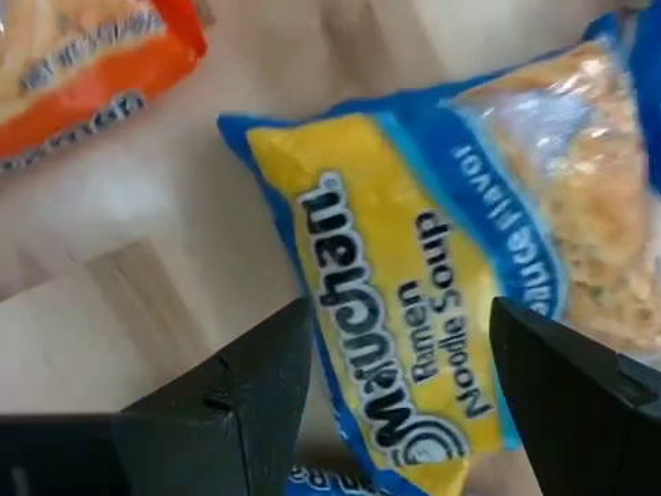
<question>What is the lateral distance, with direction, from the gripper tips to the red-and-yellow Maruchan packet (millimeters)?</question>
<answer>76 left</answer>
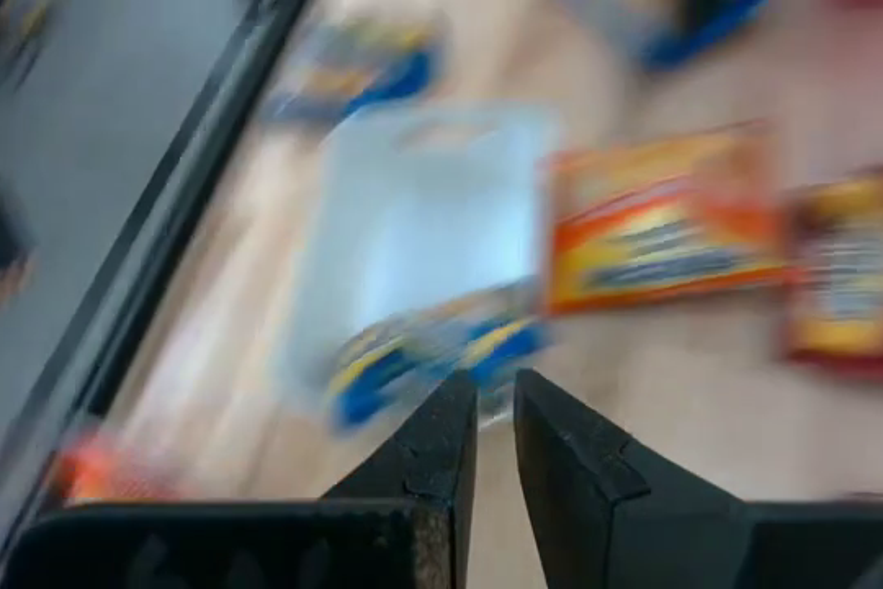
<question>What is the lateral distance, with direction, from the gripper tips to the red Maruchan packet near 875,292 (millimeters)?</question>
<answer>220 right</answer>
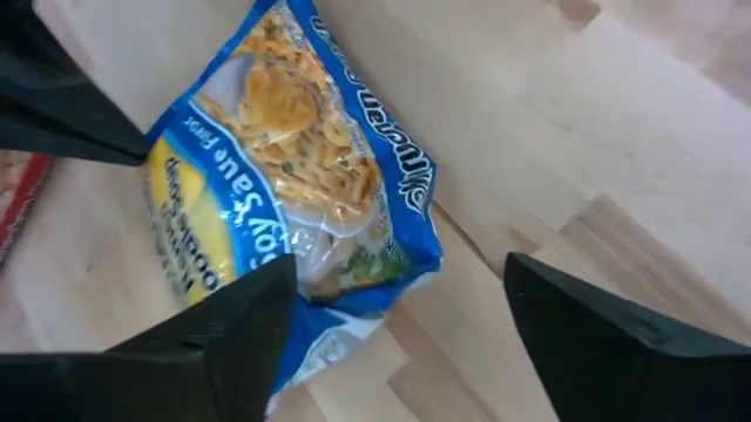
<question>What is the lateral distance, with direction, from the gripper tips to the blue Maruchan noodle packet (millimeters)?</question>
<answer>39 left</answer>
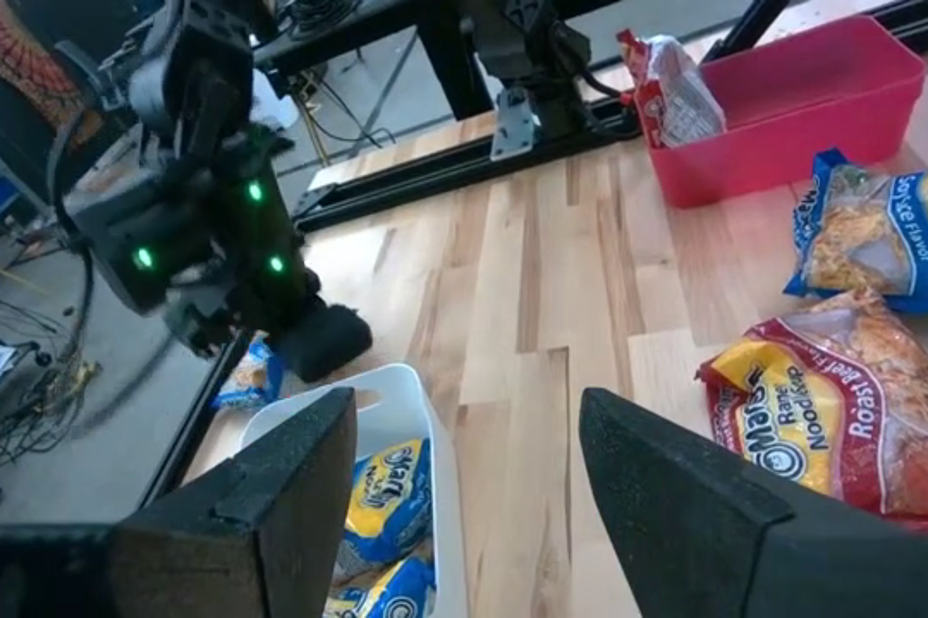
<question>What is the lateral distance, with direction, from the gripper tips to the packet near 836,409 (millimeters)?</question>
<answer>203 right</answer>
